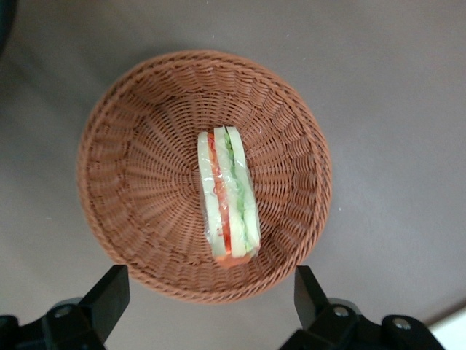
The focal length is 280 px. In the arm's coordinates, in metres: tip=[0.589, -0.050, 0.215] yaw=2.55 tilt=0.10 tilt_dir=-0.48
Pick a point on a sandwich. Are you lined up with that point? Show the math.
Sandwich: at (229, 195)
Where the gripper would land: (231, 216)
Error right in the picture ≈ -0.003 m
Error up in the picture ≈ 0.016 m
Picture right, in the arm's axes = (cos(yaw), sin(yaw)) = (cos(2.55), sin(2.55)) = (-0.830, 0.558)
Picture up, in the arm's axes = (-sin(yaw), cos(yaw)) = (-0.558, -0.830)
Move = error right × picture right + error up × picture up = -0.003 × (-0.830, 0.558) + 0.016 × (-0.558, -0.830) = (-0.006, -0.015) m
New position = tip + move = (0.589, -0.050) + (-0.006, -0.015) = (0.583, -0.065) m
Length of the move = √((-0.006)² + (-0.015)²) = 0.016 m
Lined up (within 0.02 m)? 0.016 < 0.02, so yes
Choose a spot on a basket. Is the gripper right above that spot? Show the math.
Basket: at (139, 146)
Where the gripper would land: (231, 216)
Error right in the picture ≈ -0.126 m
Error up in the picture ≈ 0.059 m
Picture right, in the arm's axes = (cos(yaw), sin(yaw)) = (cos(2.55), sin(2.55)) = (-0.830, 0.558)
Picture up, in the arm's axes = (-sin(yaw), cos(yaw)) = (-0.558, -0.830)
Move = error right × picture right + error up × picture up = -0.126 × (-0.830, 0.558) + 0.059 × (-0.558, -0.830) = (0.072, -0.119) m
New position = tip + move = (0.589, -0.050) + (0.072, -0.119) = (0.661, -0.169) m
Length of the move = √(0.072² + (-0.119)²) = 0.139 m
Lined up (within 0.02 m)? 0.139 ≥ 0.02, so no
